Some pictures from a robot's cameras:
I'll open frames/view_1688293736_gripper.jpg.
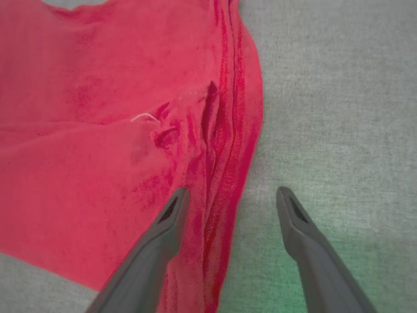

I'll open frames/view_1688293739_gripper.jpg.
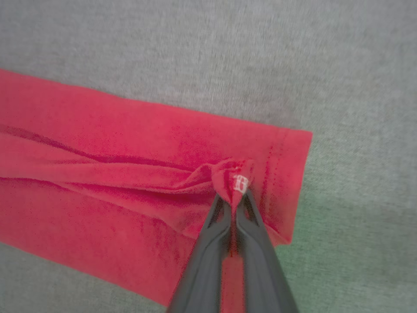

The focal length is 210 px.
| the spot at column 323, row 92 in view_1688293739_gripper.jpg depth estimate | 130 millimeters |
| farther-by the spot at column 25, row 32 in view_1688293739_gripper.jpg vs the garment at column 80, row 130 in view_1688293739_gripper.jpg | 28 millimeters |
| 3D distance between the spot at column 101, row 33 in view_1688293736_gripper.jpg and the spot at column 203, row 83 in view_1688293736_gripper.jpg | 99 millimeters |
